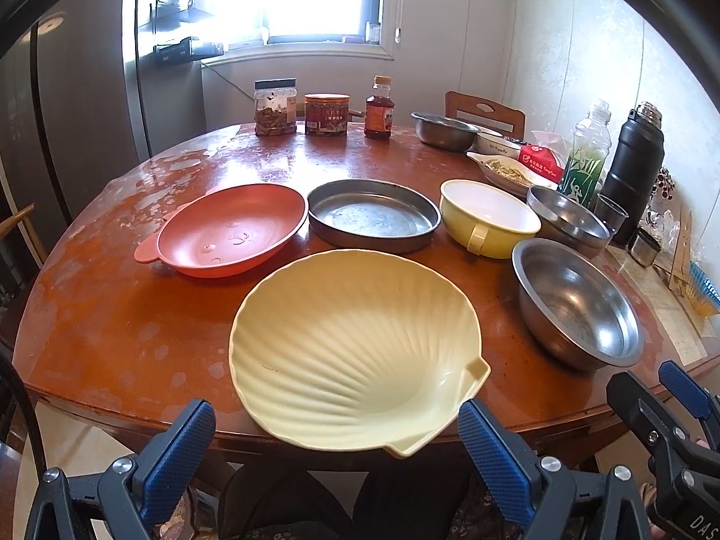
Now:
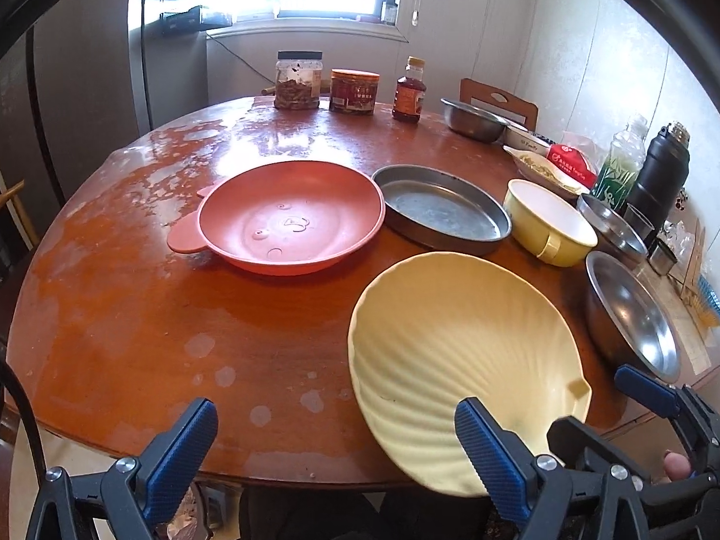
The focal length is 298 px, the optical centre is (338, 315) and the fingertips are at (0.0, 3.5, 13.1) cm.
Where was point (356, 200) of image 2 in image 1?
[290, 214]
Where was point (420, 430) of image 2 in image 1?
[300, 398]
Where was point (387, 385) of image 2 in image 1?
[271, 358]
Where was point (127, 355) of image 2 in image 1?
[99, 340]
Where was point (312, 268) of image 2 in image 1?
[233, 270]
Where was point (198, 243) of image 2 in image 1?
[154, 255]
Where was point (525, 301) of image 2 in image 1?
[433, 289]
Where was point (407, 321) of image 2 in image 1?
[301, 309]
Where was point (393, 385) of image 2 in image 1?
[280, 360]
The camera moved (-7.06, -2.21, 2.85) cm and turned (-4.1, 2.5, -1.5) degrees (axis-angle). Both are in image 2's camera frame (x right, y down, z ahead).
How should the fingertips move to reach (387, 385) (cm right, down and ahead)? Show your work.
In image 1: (271, 358)
Lens distortion: small
Without the rotation = (271, 358) rotated by (4.1, -2.5, 1.5) degrees = (257, 335)
Parallax in x = 257 − 387 = -130 px
Pixels from centre = 257 − 338 = -81 px
Depth = (focal length × move right − pixels from centre × move ahead) / parallax = (298 × (-7.06) − (-81) × 2.85) / (-130) = (-2103.88 − (-230.85)) / (-130) = -1873.03 / (-130) = 14.4 cm
Right of the camera = (x − centre x) × depth / focal length = (387 − 338) × 14.4 / 298 = 2.4 cm
Down from the camera = (y − centre y) × depth / focal length = (385 − 315) × 14.4 / 298 = 3.4 cm
From the fingertips = (right, down, depth) − fingertips = (2.4, 3.4, 14.4) − (0.0, 3.5, 13.1) = (2.4, -0.1, 1.3) cm
Between the fingers? maybe
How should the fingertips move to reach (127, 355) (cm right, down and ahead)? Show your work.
In image 1: (99, 340)
Lens distortion: too large to triangulate
Depth by eye ≈ 14.1 cm
Right of the camera ≈ -12.4 cm
Down from the camera ≈ 2.3 cm
From the fingertips = (right, down, depth) − fingertips = (-12.4, 2.3, 14.1) − (0.0, 3.5, 13.1) = (-12.4, -1.2, 1.0) cm
Between the fingers? no
